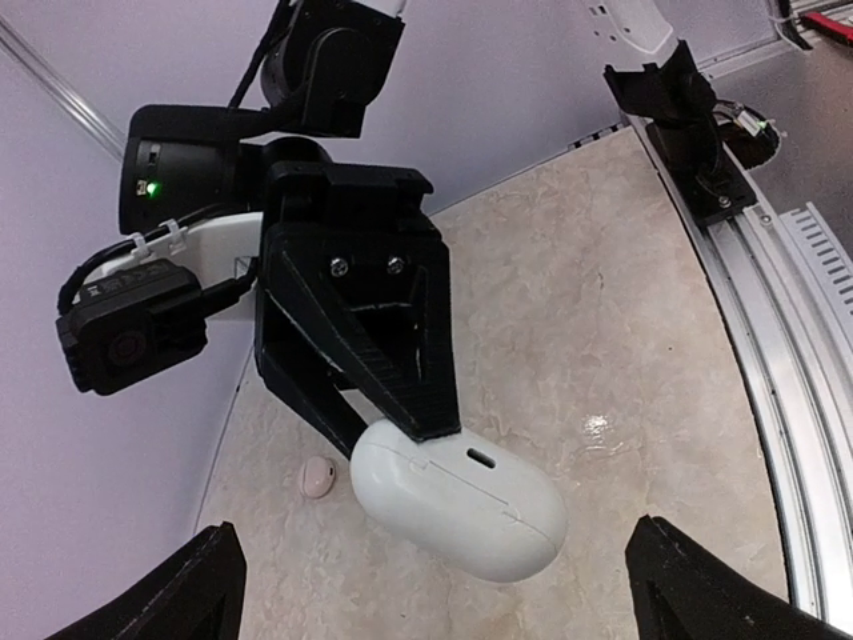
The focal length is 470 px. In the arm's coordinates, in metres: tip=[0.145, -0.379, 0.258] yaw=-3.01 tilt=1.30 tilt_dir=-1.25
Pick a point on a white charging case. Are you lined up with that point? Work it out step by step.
White charging case: pixel (455, 494)
Spot straight below the gripper: (488, 573)
Gap right in the image ≈ -0.001 m
Gap up in the image ≈ 0.019 m
Image right, in the arm's axes = (cos(yaw), sin(yaw)) = (cos(-3.01), sin(-3.01)) = (-0.991, -0.131)
Image up, in the arm's axes = (-sin(yaw), cos(yaw)) = (0.131, -0.991)
Move = gap right × image right + gap up × image up = -0.001 × (-0.991, -0.131) + 0.019 × (0.131, -0.991) = (0.003, -0.019) m
New position = tip + move = (0.145, -0.379) + (0.003, -0.019) = (0.148, -0.398) m
Length of the move = √(0.003² + (-0.019)²) = 0.019 m
Lined up (within 0.02 m)? 0.019 < 0.02, so yes
